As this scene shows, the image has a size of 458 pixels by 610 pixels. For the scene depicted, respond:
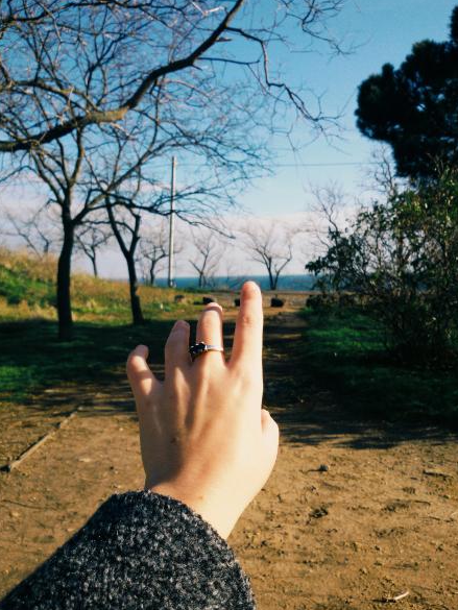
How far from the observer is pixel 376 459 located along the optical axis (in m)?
5.36

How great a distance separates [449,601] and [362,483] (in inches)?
67.0

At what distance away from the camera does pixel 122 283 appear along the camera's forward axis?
98.3 feet

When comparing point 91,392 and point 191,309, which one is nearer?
point 91,392

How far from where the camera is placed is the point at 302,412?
7111 millimetres

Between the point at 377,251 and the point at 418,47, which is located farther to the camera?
the point at 418,47

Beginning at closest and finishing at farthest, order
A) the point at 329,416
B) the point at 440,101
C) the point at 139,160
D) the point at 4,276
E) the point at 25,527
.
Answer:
the point at 25,527, the point at 329,416, the point at 139,160, the point at 440,101, the point at 4,276

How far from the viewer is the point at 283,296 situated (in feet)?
99.9

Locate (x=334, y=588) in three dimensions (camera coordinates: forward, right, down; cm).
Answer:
(321, 63, 170)

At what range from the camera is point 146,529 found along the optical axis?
28.1 inches

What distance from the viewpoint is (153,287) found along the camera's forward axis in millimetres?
31532

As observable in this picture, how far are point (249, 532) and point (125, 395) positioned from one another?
15.3 feet

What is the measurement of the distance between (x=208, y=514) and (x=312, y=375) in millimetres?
8646

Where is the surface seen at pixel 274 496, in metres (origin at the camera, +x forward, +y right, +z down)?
(4.53, 0.39, 1.62)

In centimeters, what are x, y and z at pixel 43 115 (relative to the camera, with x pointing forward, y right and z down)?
(732, -253, -258)

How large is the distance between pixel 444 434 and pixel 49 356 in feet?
26.7

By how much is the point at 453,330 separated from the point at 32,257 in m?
23.5

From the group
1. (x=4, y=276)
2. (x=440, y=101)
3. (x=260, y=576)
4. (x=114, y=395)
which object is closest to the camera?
(x=260, y=576)

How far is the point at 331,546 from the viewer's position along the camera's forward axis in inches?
145

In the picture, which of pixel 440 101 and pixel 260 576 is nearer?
pixel 260 576

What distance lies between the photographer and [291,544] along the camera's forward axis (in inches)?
148

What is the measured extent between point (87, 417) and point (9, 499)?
2.47 metres

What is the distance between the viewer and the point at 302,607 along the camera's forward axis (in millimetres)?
3060
